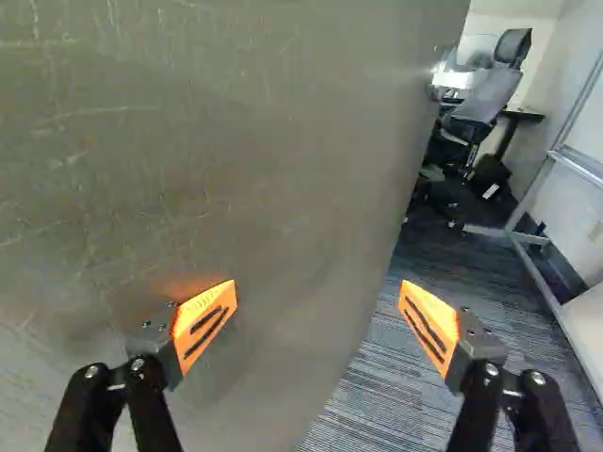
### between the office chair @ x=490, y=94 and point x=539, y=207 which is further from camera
Point x=539, y=207 is the farther one.

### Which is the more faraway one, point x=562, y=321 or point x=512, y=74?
Point x=512, y=74 is the more distant one.

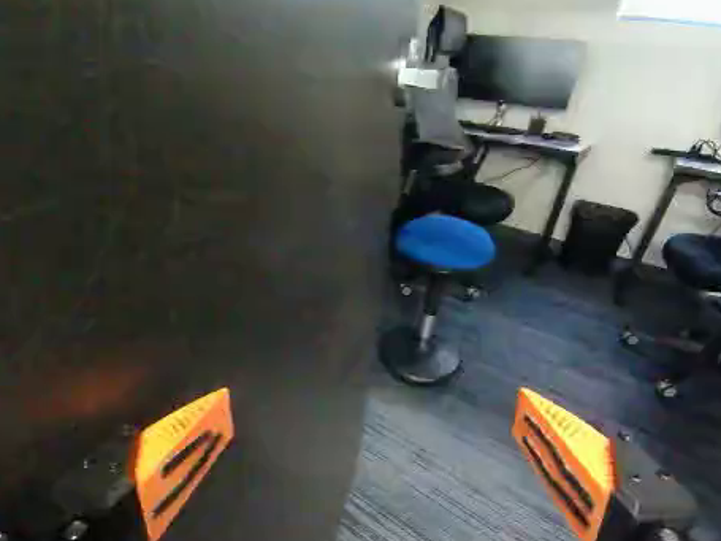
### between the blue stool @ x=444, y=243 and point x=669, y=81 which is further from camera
Point x=669, y=81 is the farther one.

